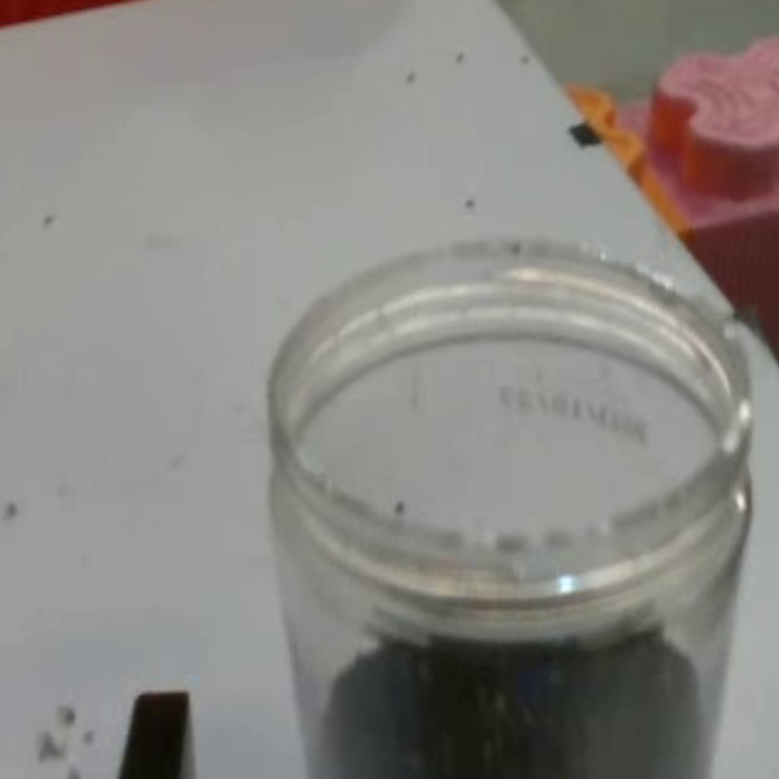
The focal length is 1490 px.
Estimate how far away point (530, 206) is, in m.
0.543
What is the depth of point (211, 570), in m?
0.429
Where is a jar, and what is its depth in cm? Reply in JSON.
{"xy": [513, 624], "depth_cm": 17.9}
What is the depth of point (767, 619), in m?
0.391
